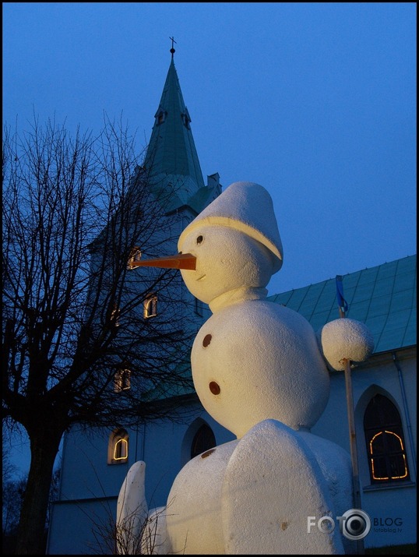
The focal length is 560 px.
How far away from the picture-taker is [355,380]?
1332 centimetres

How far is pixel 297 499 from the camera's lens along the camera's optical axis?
14.0 feet

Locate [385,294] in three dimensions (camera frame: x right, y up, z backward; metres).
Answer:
(4.75, -0.44, -15.03)

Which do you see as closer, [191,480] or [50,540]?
[191,480]

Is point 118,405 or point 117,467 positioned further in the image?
point 117,467

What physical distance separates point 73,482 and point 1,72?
14.5 metres

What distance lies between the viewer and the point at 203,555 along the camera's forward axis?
475cm

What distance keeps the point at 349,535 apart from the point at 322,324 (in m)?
10.2

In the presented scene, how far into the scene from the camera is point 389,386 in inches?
510

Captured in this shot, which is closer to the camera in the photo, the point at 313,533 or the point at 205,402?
the point at 313,533

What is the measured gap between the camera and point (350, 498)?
499cm

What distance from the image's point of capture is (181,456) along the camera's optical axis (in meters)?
15.4

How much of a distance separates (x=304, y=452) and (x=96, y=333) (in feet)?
21.1

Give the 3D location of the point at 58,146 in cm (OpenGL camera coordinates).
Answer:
(-307, 267, -1126)

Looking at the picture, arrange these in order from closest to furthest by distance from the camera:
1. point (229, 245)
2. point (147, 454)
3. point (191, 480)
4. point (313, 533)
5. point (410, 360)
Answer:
point (313, 533)
point (191, 480)
point (229, 245)
point (410, 360)
point (147, 454)

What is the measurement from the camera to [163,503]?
15219 millimetres

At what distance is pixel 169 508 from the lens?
5.34 meters

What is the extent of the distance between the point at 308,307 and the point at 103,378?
22.5 ft

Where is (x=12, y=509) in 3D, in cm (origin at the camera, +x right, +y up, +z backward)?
(-1578, -1849, -4444)

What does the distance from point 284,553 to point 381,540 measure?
883 cm

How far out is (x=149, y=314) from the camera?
1324 centimetres

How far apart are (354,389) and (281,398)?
841 centimetres

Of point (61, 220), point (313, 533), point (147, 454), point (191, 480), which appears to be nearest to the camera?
point (313, 533)
